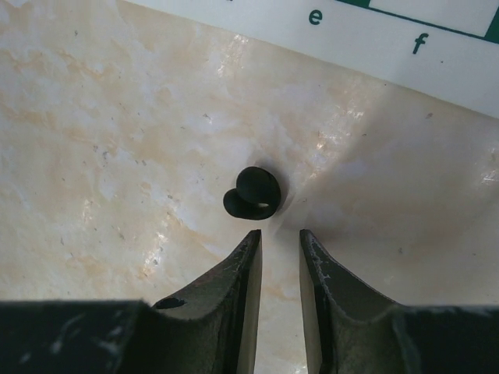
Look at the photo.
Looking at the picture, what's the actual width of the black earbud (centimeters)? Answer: 2.1 centimetres
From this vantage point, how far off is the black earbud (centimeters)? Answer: 14.4 centimetres
